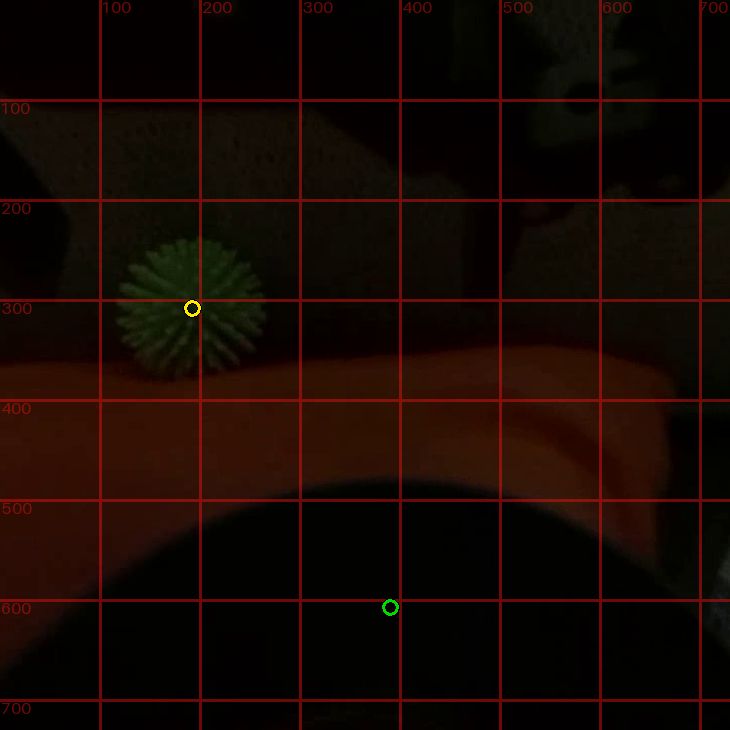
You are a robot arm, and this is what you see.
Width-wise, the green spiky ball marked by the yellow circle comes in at 38 millimetres.
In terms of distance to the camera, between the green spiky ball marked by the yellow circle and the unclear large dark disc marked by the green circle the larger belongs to the green spiky ball.
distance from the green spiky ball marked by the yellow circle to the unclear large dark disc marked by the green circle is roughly 125 millimetres
